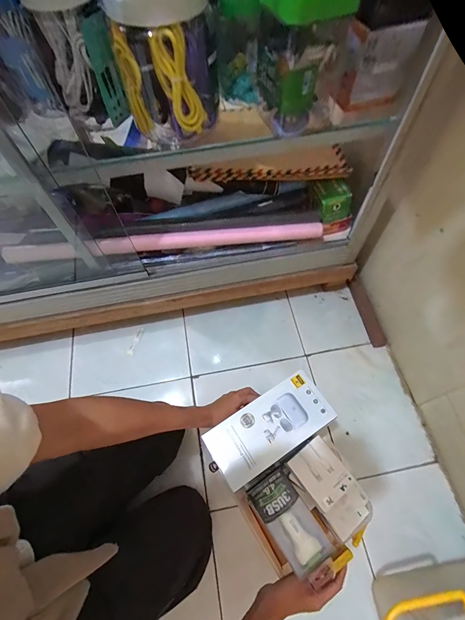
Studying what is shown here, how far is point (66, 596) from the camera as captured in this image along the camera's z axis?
30.8 cm

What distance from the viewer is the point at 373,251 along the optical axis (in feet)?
2.492

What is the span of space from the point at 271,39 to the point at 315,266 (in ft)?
1.355

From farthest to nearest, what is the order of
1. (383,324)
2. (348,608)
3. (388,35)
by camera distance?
(383,324) → (348,608) → (388,35)

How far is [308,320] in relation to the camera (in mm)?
793

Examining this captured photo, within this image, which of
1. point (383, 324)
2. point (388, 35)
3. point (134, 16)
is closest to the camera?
point (134, 16)

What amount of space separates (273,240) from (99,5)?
1.419 feet

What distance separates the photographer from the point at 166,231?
2.083 ft

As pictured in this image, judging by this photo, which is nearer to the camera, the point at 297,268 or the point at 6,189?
the point at 6,189

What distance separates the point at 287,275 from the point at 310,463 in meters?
0.447

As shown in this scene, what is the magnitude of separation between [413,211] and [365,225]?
0.087 m

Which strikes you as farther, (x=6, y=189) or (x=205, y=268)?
(x=205, y=268)

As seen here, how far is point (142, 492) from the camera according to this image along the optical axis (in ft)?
1.741

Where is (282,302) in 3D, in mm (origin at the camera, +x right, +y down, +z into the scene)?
(144, -16, 820)

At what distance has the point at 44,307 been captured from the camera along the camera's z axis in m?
0.653

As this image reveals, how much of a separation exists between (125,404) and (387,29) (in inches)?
24.36

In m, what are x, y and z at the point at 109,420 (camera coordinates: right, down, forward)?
(-0.151, 0.138, 0.345)

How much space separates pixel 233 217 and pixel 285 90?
0.260 meters

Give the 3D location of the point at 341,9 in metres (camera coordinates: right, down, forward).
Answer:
(0.130, -0.353, 0.378)

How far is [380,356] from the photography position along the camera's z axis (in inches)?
28.52

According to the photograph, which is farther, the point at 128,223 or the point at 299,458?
the point at 128,223

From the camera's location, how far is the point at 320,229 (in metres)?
0.662

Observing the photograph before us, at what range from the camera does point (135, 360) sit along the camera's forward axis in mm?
772
